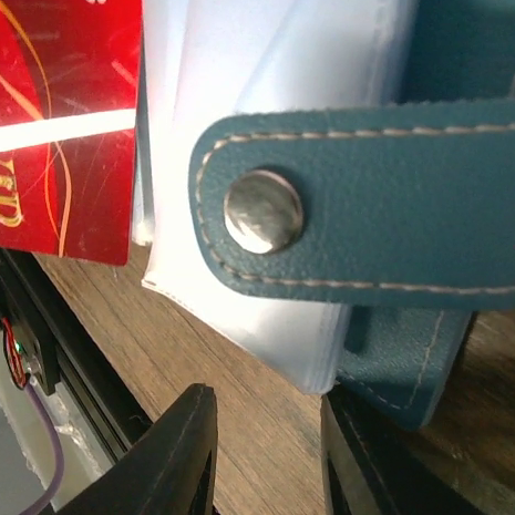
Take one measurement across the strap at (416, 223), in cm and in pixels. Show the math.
True span ≈ 2.1 cm
Edges: (400, 107), (429, 307)
Span in pixels = √((429 − 400)² + (307 − 107)²) = 202 px
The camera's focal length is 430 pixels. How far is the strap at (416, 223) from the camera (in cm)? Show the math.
Distance = focal length × true span / span in pixels = 430 × 2.1 / 202 = 4.5 cm
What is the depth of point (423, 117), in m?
0.041
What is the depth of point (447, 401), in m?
0.075
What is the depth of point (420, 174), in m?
0.042
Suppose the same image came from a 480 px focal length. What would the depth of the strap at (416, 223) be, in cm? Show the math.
Distance = focal length × true span / span in pixels = 480 × 2.1 / 202 = 5.0 cm
